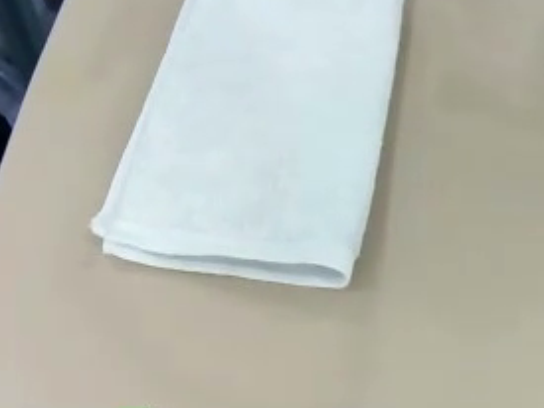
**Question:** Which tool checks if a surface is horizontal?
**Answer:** A spirit level

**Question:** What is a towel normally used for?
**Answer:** It is normally used for drying or wiping things.

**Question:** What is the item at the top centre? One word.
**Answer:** Towel

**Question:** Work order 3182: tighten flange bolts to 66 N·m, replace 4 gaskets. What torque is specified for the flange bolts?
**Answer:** The flange bolts are to be tightened to 66 N·m.

**Question:** Is the distance from the camera to the white towel at pixel (262, 94) smaller than the distance from the camera to pixel (459, 264)? Answer yes or no.
**Answer:** No

**Question:** please estimate depth for pixel (8, 30)
In millimetres, please. Digits only.
**Answer:** 1433

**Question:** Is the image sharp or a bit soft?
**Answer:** The image is a bit soft, with little fine detail.

